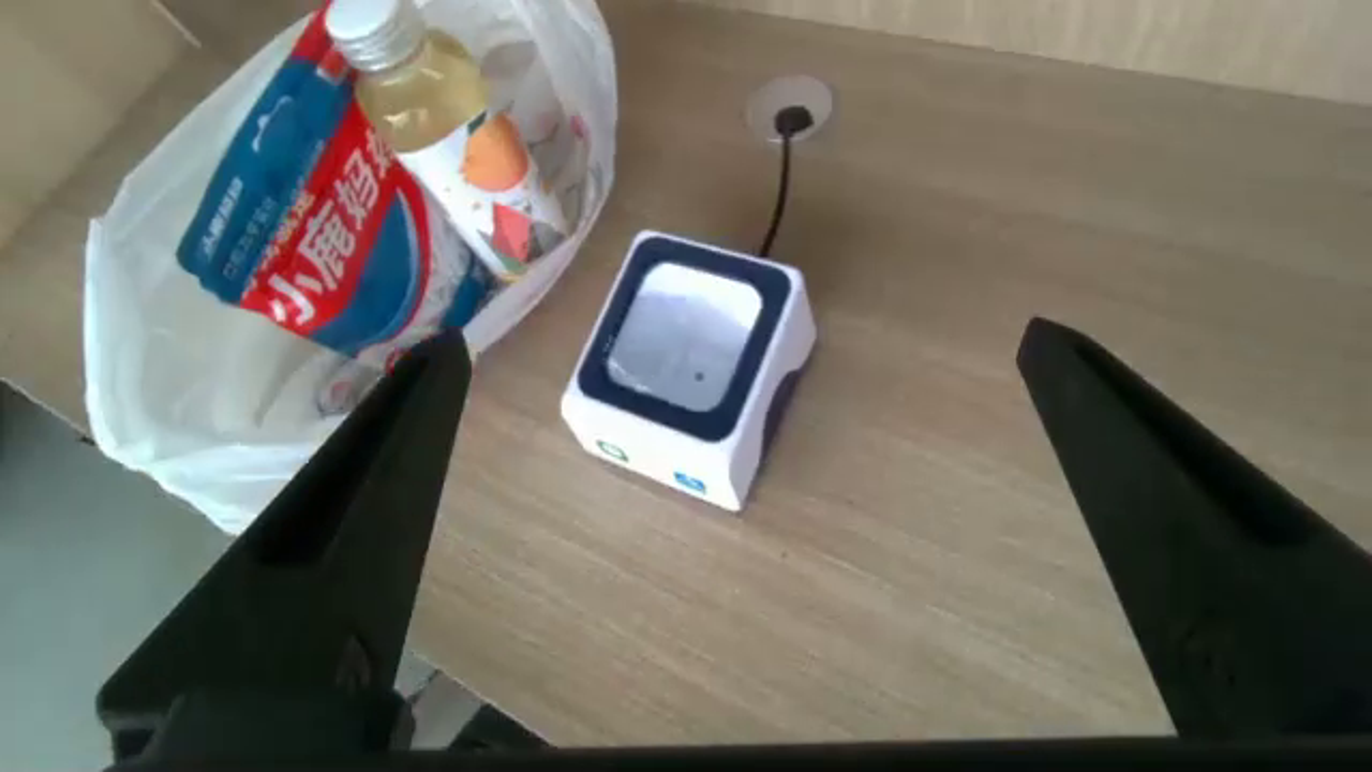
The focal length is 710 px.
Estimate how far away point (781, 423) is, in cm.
37.7
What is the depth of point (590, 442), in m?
0.367
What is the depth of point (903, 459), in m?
0.356
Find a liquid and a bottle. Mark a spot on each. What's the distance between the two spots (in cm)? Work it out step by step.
Liquid: at (421, 97), depth ≈ 32.7 cm
Bottle: at (455, 140), depth ≈ 34.6 cm
Offset across the image ≈ 1.7 cm
Depth offset = 34.6 - 32.7 = 1.9 cm
Distance = sqrt(offset across the image^2 + depth offset^2) = sqrt(1.7^2 + 1.9^2) = 2.5 cm
